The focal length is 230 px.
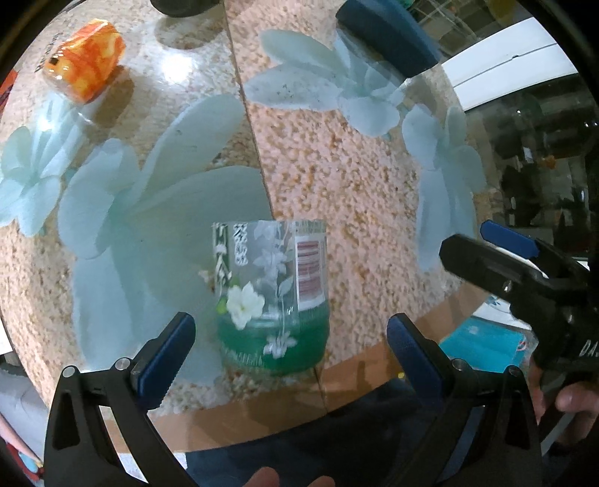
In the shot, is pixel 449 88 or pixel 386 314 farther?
pixel 449 88

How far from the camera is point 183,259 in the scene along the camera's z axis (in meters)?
0.14

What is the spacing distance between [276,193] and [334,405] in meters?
0.20

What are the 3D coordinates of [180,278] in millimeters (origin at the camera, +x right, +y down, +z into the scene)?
(-78, 20, 142)

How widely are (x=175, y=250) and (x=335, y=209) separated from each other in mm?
120

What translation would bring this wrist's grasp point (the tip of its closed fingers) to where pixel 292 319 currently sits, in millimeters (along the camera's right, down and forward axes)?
(-1, -3, -31)

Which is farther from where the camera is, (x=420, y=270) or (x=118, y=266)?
(x=420, y=270)

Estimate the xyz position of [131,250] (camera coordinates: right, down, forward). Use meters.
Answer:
(-0.113, 0.001, 0.130)

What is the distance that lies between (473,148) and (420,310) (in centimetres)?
25.4

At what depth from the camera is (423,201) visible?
0.20 m

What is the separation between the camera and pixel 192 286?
0.473 ft

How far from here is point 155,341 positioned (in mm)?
78

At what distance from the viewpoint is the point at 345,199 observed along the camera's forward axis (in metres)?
0.17

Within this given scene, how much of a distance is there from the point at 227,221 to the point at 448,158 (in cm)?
25.7

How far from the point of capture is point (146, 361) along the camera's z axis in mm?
64

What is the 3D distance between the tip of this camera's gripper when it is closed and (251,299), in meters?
0.04

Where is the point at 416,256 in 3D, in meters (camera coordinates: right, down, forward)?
(0.117, 0.007, 0.200)

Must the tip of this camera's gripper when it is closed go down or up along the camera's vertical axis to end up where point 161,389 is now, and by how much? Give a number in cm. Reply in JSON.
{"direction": "down", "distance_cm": 2.0}

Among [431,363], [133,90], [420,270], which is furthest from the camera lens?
[420,270]

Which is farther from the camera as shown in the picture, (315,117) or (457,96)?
(457,96)

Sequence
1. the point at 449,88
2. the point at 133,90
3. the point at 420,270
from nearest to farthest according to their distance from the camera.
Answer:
the point at 133,90
the point at 420,270
the point at 449,88

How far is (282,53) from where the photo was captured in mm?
153

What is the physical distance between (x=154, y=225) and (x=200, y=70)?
131 millimetres

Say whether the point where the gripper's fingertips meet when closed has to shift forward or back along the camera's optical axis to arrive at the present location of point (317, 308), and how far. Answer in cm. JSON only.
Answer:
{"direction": "back", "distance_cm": 2.3}

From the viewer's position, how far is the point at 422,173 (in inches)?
7.93

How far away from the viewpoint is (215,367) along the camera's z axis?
150 millimetres

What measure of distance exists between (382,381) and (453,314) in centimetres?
12.1
